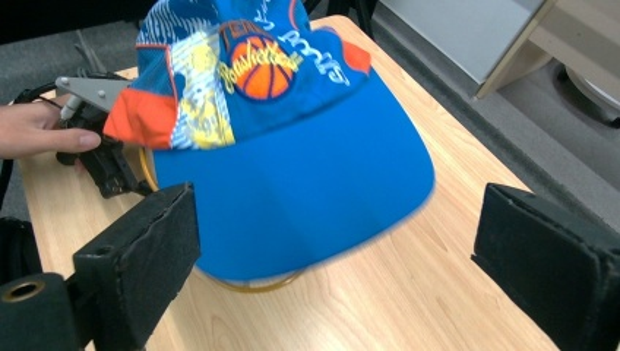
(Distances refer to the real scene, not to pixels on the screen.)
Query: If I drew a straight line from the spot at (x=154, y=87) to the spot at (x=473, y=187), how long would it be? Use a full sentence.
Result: A straight line from the spot at (x=154, y=87) to the spot at (x=473, y=187) would be 43 cm long.
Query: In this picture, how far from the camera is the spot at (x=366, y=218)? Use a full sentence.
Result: The scene depth at the spot at (x=366, y=218) is 14 cm.
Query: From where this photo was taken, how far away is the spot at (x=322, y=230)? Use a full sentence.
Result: The spot at (x=322, y=230) lies at roughly 14 cm from the camera.
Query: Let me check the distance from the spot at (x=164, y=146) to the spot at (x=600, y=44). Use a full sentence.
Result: The spot at (x=600, y=44) lies at a distance from the spot at (x=164, y=146) of about 149 cm.
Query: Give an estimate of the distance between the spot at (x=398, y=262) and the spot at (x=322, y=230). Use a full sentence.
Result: The distance of the spot at (x=398, y=262) from the spot at (x=322, y=230) is about 28 cm.
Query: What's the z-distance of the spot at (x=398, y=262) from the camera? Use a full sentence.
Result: From the viewpoint of this photo, the spot at (x=398, y=262) is 39 cm away.
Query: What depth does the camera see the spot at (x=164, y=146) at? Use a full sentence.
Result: The camera's distance to the spot at (x=164, y=146) comes out to 18 cm.
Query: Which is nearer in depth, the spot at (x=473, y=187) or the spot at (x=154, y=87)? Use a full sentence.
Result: Of the spot at (x=154, y=87) and the spot at (x=473, y=187), the one nearer the lens is the spot at (x=154, y=87).
